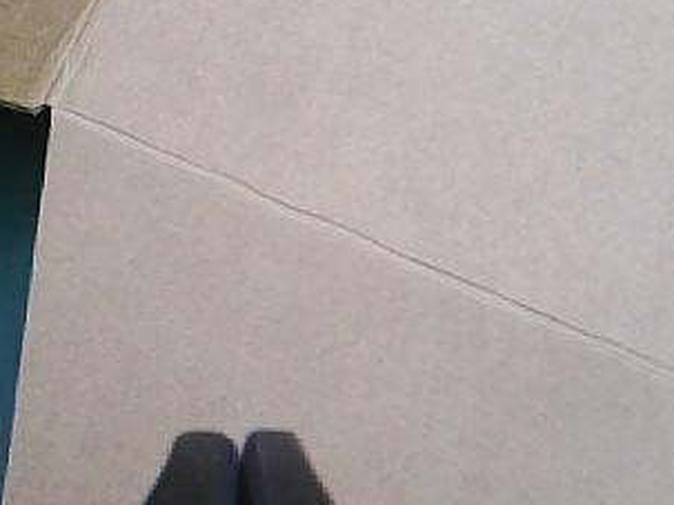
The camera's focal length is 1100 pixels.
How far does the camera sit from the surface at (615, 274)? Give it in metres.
0.287 metres

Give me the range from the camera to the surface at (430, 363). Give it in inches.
10.7 inches

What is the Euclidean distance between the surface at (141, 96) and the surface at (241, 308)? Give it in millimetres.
64 millimetres

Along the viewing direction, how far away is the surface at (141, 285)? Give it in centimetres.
26.8 centimetres

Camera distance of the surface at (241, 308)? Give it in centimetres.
27.0 centimetres

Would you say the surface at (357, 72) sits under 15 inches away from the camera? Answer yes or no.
Yes

